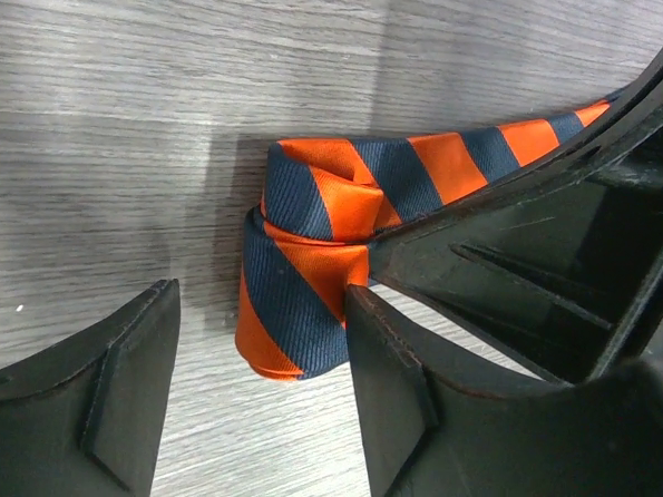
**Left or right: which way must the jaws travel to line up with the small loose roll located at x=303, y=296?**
right

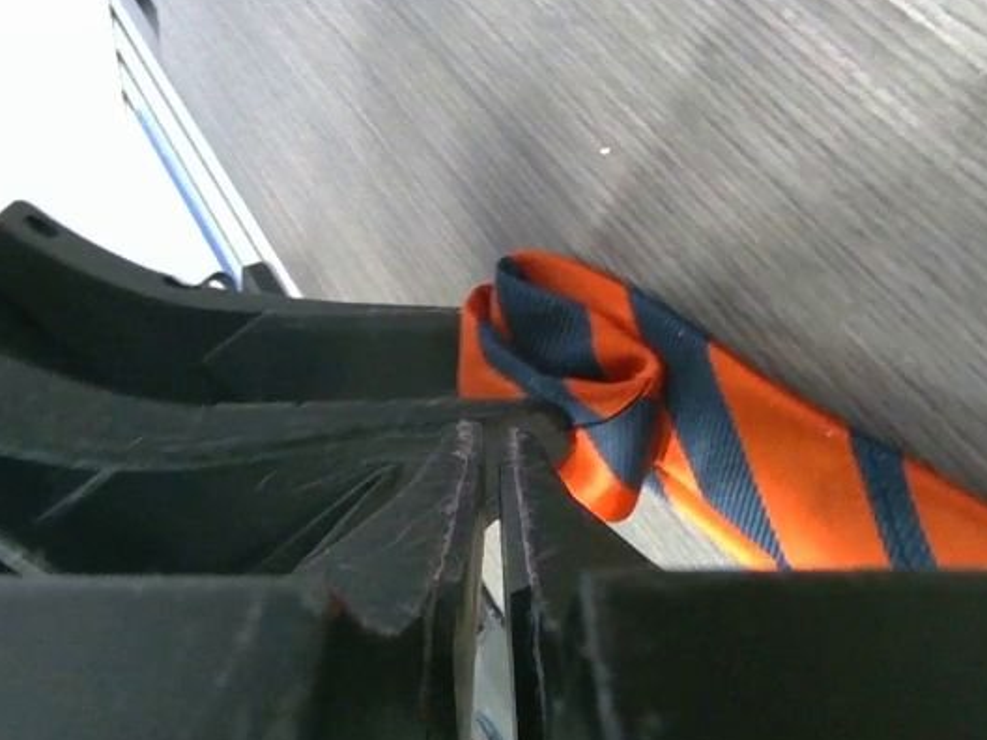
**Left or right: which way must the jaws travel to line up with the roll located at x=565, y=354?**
right

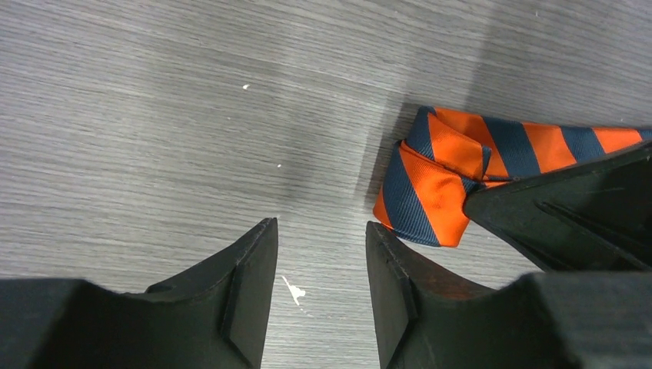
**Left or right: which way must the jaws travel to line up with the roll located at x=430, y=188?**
right

